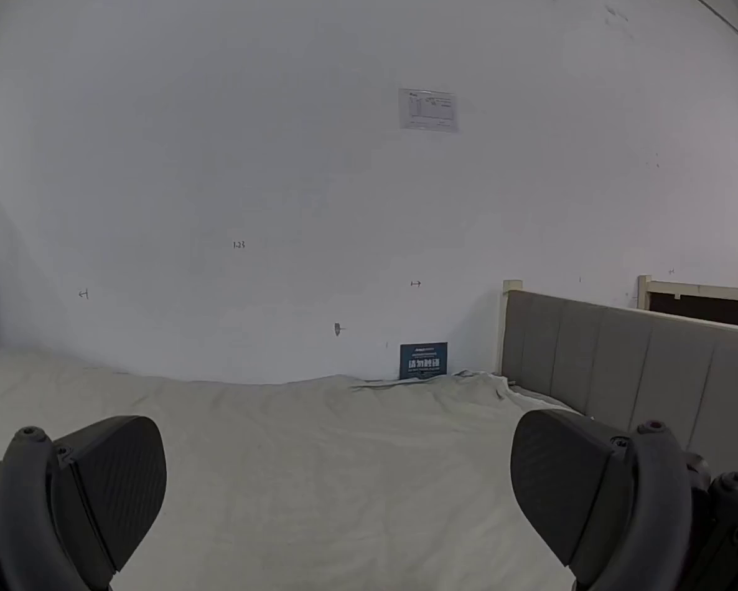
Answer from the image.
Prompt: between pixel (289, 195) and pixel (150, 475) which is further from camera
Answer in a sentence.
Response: Ranking pixel (289, 195) and pixel (150, 475) by depth, the farther comes out as pixel (289, 195).

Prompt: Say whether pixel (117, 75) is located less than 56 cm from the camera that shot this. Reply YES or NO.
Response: NO

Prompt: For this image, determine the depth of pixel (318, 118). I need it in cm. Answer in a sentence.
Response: Measured from the camera, pixel (318, 118) is 113.0 cm away.

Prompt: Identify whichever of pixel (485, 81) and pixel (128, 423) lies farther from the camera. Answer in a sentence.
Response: Of pixel (485, 81) and pixel (128, 423), the one sitting further away is pixel (485, 81).

